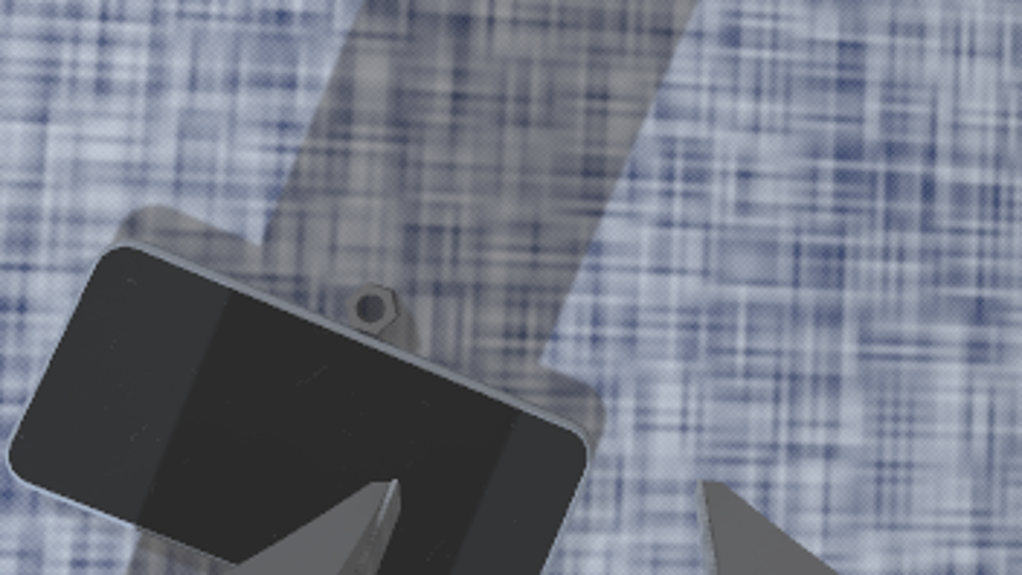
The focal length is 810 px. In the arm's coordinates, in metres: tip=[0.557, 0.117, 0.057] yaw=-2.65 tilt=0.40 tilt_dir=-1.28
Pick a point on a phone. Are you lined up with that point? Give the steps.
Phone: pixel (291, 428)
Going straight down, the gripper lands at: (548, 383)
Offset right in the image ≈ -0.071 m
Offset up in the image ≈ -0.011 m
Image right, in the arm's axes = (cos(yaw), sin(yaw)) = (cos(-2.65), sin(-2.65)) = (-0.882, -0.472)
Image up, in the arm's axes = (-sin(yaw), cos(yaw)) = (0.472, -0.882)
Move = offset right × image right + offset up × image up = -0.071 × (-0.882, -0.472) + (-0.011) × (0.472, -0.882) = (0.057, 0.043) m
New position = tip + move = (0.557, 0.117) + (0.057, 0.043) = (0.614, 0.160) m
Distance to move = √(0.057² + 0.043²) = 0.071 m
Lined up (within 0.02 m)? 0.071 ≥ 0.02, so no
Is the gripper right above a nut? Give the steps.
Nut: pixel (358, 309)
Going straight down, the gripper lands at: (548, 383)
Offset right in the image ≈ -0.054 m
Offset up in the image ≈ 0.022 m
Image right, in the arm's axes = (cos(yaw), sin(yaw)) = (cos(-2.65), sin(-2.65)) = (-0.882, -0.472)
Image up, in the arm's axes = (-sin(yaw), cos(yaw)) = (0.472, -0.882)
Move = offset right × image right + offset up × image up = -0.054 × (-0.882, -0.472) + 0.022 × (0.472, -0.882) = (0.058, 0.006) m
New position = tip + move = (0.557, 0.117) + (0.058, 0.006) = (0.615, 0.123) m
Distance to move = √(0.058² + 0.006²) = 0.058 m
Lined up (within 0.02 m)? 0.058 ≥ 0.02, so no
